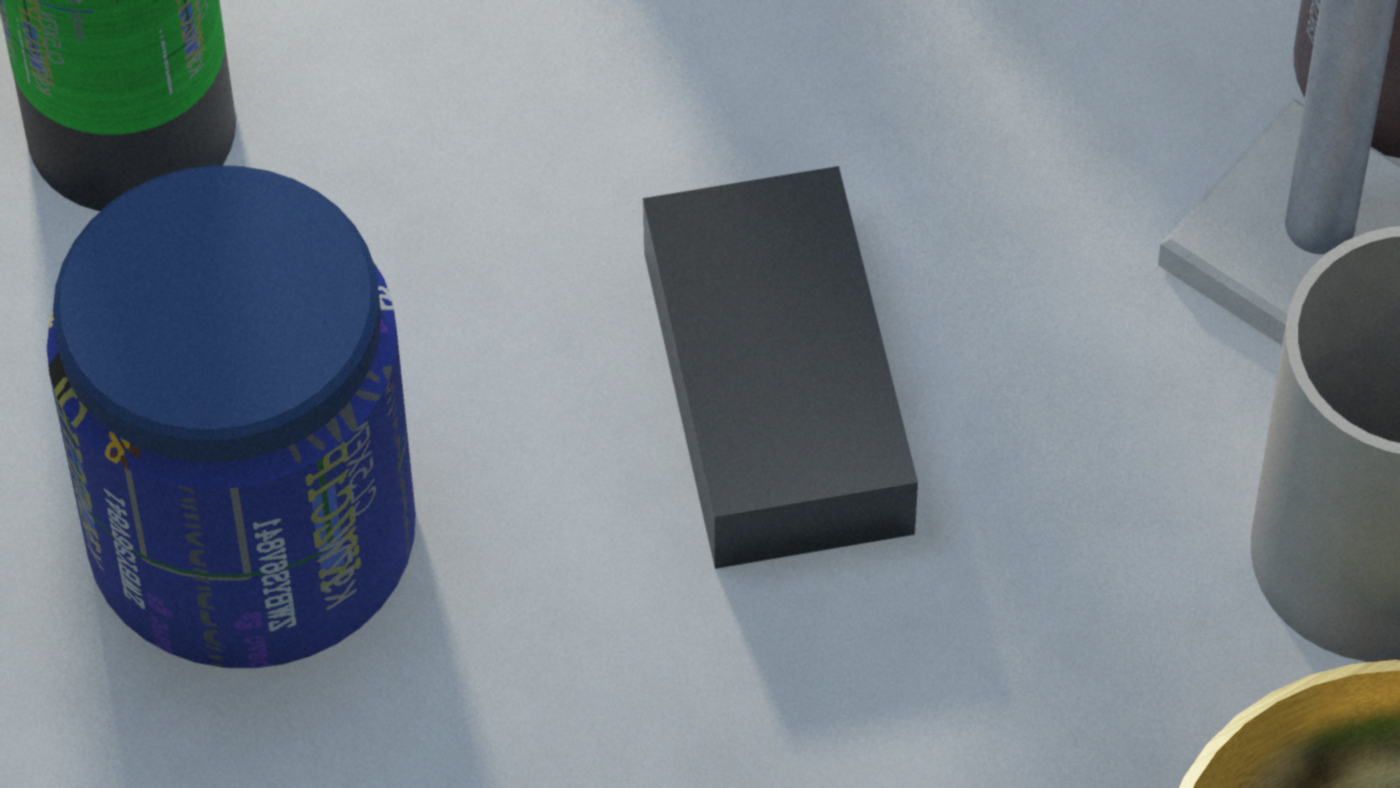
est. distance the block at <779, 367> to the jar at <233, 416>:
0.18 m
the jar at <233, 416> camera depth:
1.31 m
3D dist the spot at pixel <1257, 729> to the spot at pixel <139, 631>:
0.30 m
